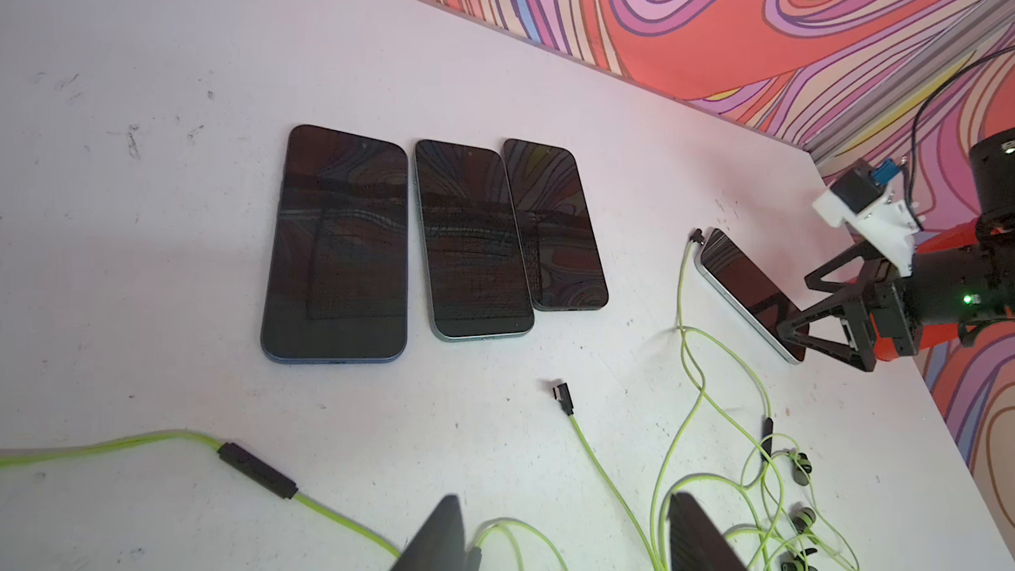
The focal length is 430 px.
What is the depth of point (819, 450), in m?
0.40
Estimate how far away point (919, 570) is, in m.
0.40
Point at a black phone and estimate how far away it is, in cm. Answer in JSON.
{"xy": [471, 245], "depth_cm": 30.3}
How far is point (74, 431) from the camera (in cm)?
17.6
